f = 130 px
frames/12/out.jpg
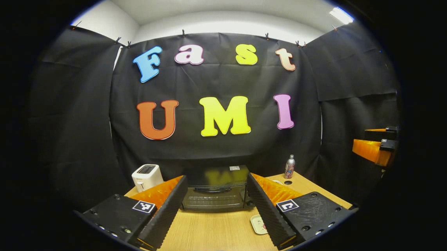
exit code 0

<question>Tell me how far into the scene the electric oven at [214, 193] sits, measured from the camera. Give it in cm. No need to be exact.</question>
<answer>38</answer>
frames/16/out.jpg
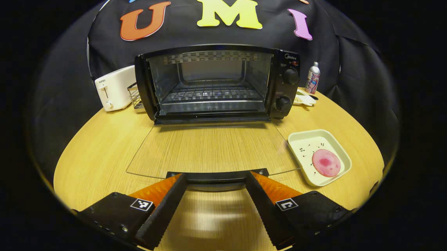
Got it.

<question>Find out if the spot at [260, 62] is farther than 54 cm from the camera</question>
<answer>nope</answer>
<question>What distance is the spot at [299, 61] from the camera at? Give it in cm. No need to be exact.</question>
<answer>18</answer>
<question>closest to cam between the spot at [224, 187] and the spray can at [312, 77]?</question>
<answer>spot at [224, 187]</answer>
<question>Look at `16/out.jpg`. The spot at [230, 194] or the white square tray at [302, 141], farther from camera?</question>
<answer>white square tray at [302, 141]</answer>
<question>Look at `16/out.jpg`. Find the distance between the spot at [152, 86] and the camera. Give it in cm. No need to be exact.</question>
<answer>22</answer>
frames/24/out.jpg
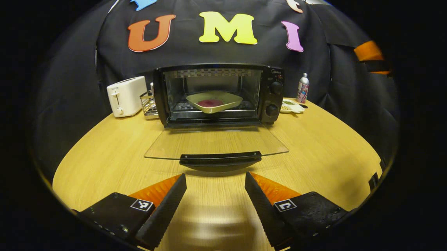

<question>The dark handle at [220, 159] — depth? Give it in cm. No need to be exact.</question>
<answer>19</answer>
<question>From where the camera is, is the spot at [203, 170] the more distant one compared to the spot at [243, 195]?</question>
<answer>yep</answer>
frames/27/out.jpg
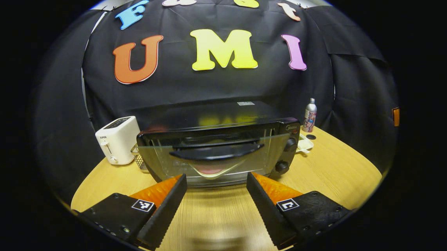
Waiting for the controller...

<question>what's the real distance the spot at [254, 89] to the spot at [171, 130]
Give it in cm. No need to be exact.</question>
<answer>51</answer>
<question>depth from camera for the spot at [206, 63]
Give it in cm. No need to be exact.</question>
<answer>51</answer>
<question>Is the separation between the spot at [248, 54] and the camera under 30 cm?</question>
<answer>nope</answer>
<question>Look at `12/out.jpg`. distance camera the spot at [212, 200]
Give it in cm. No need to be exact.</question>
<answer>42</answer>
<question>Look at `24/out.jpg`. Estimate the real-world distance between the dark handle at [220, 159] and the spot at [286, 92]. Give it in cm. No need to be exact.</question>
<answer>74</answer>
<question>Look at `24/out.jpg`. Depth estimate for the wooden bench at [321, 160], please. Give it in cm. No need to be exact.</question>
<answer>22</answer>
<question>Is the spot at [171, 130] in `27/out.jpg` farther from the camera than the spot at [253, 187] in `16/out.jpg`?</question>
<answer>yep</answer>
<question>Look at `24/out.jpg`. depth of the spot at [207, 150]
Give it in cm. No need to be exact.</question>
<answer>27</answer>
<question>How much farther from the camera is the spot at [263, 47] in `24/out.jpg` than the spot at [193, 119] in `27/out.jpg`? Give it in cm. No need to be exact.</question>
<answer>32</answer>
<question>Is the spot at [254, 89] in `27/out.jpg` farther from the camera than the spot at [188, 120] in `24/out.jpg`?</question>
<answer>yep</answer>
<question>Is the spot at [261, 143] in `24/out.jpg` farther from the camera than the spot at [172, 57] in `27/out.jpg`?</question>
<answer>nope</answer>
